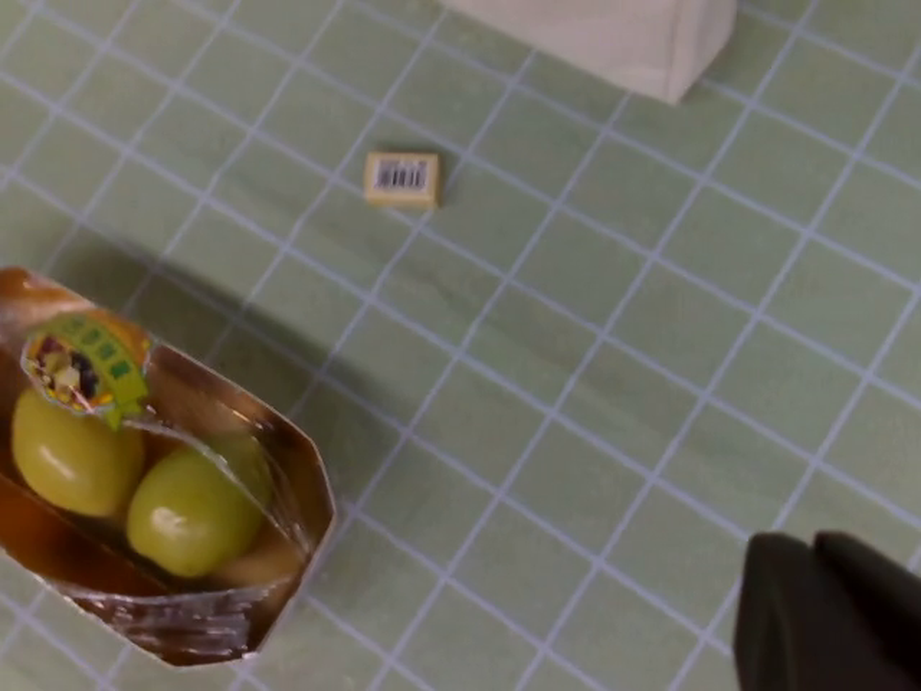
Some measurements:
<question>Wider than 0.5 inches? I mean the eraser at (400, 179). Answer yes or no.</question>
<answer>Yes.</answer>
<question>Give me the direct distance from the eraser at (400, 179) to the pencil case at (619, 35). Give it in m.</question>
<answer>My estimate is 0.11 meters.</answer>
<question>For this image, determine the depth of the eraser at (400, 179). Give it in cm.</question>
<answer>It's roughly 39 centimeters from the lens.</answer>
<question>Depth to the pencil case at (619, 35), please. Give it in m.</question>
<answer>The pencil case at (619, 35) sits about 0.33 meters away.</answer>
